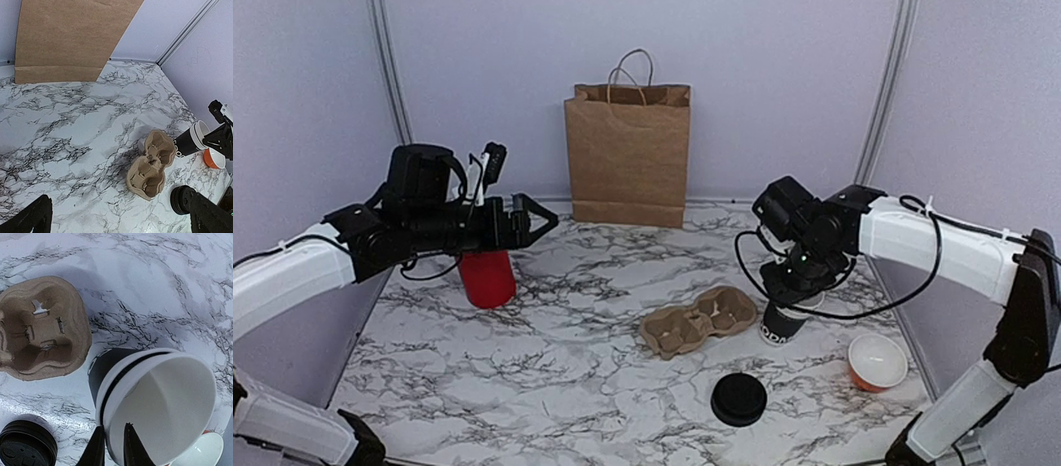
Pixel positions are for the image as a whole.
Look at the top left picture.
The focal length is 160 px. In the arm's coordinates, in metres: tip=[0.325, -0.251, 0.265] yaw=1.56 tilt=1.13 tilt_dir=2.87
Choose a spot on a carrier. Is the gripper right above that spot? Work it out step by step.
Carrier: at (152, 165)
Where the gripper would land: (60, 214)
Error right in the image ≈ 0.206 m
Error up in the image ≈ 0.129 m
Image right, in the arm's axes = (cos(yaw), sin(yaw)) = (cos(1.56), sin(1.56)) = (0.011, 1.000)
Image up, in the arm's axes = (-sin(yaw), cos(yaw)) = (-1.000, 0.011)
Move = error right * image right + error up * image up = 0.206 * (0.011, 1.000) + 0.129 * (-1.000, 0.011) = (-0.127, 0.207) m
New position = tip + move = (0.325, -0.251) + (-0.127, 0.207) = (0.198, -0.044) m
Length of the move = sqrt((-0.127)^2 + 0.207^2) = 0.243 m
Lined up (within 0.02 m)? 0.243 >= 0.02, so no
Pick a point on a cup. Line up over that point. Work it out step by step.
Cup: at (189, 141)
Where the gripper would land: (60, 214)
Error right in the image ≈ 0.324 m
Error up in the image ≈ 0.201 m
Image right, in the arm's axes = (cos(yaw), sin(yaw)) = (cos(1.56), sin(1.56)) = (0.011, 1.000)
Image up, in the arm's axes = (-sin(yaw), cos(yaw)) = (-1.000, 0.011)
Move = error right * image right + error up * image up = 0.324 * (0.011, 1.000) + 0.201 * (-1.000, 0.011) = (-0.197, 0.326) m
New position = tip + move = (0.325, -0.251) + (-0.197, 0.326) = (0.128, 0.075) m
Length of the move = sqrt((-0.197)^2 + 0.326^2) = 0.381 m
Lined up before the move (within 0.02 m)? 0.381 >= 0.02, so no
